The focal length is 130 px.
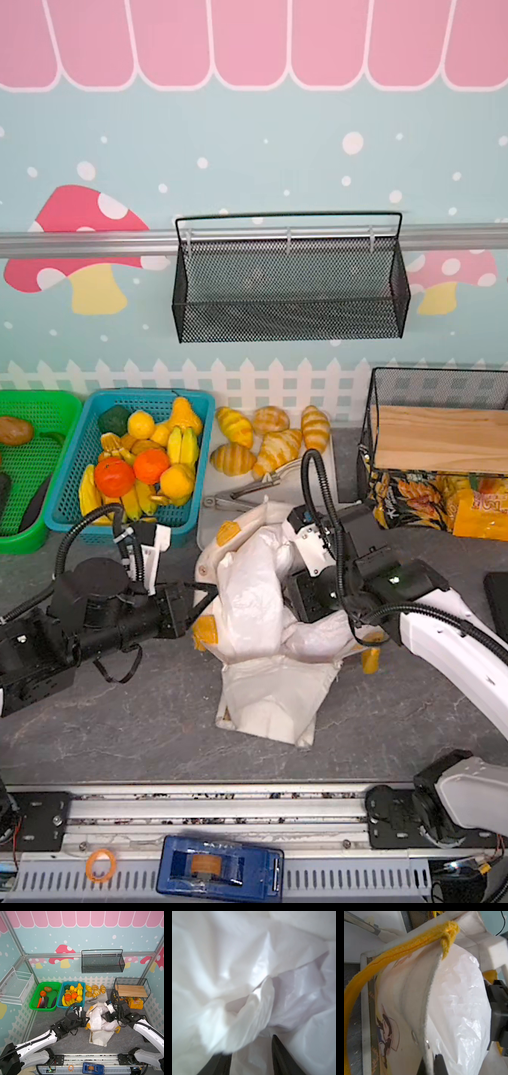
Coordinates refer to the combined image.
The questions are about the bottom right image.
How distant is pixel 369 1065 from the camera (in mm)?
240

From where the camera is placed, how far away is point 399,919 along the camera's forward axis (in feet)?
1.354

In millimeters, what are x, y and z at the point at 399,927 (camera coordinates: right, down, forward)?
(-82, -192, 402)

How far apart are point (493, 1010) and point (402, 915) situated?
433 mm

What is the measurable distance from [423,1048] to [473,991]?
0.205ft

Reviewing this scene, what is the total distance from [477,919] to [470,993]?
0.247ft

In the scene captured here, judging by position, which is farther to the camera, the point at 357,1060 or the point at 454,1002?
the point at 357,1060

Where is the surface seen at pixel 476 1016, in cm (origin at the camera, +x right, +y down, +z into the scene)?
(4.2, 1.8, 10.5)

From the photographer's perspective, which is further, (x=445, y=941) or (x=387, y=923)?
(x=387, y=923)

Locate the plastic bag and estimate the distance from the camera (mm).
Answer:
(461, 1007), 101 mm

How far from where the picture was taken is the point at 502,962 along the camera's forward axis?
132 millimetres

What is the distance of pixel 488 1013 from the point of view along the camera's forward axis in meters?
0.116

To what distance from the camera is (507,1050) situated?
6.39 inches

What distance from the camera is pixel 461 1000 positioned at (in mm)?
102

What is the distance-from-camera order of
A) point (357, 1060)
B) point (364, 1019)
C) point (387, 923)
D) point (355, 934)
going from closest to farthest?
point (357, 1060)
point (364, 1019)
point (355, 934)
point (387, 923)

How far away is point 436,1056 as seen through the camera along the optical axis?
3.39 inches

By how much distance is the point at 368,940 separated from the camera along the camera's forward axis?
12.30 inches

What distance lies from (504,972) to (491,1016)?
5.0 centimetres
